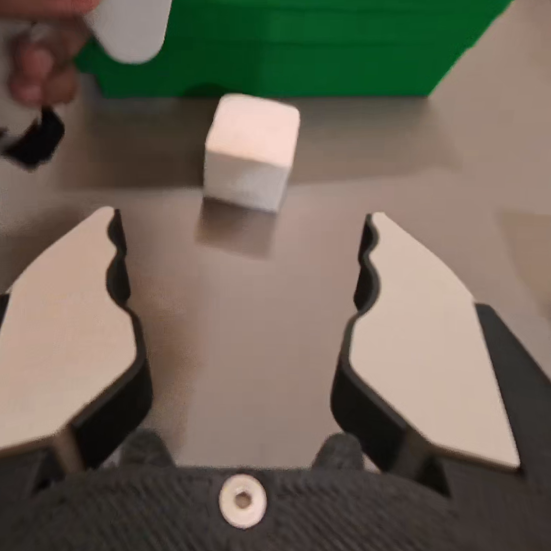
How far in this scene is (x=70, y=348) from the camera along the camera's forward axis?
75 millimetres

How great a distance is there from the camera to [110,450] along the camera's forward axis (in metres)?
0.074

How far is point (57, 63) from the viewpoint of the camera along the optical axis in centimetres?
14.1

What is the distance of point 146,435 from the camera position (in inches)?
2.45

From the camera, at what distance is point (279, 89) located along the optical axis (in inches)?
11.16

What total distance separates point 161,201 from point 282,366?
12.6cm

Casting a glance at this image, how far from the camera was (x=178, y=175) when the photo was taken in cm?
25.3

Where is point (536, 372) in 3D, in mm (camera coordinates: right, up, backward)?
(48, -17, -80)

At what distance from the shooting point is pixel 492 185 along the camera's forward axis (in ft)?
0.981

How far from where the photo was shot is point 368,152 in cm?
29.1

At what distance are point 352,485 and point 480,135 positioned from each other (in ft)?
1.099

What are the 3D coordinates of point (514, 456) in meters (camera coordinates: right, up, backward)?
(0.036, -0.027, -0.067)

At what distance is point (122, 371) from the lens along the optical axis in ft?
0.236

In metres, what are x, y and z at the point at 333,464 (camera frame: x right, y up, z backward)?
(0.008, -0.027, -0.063)
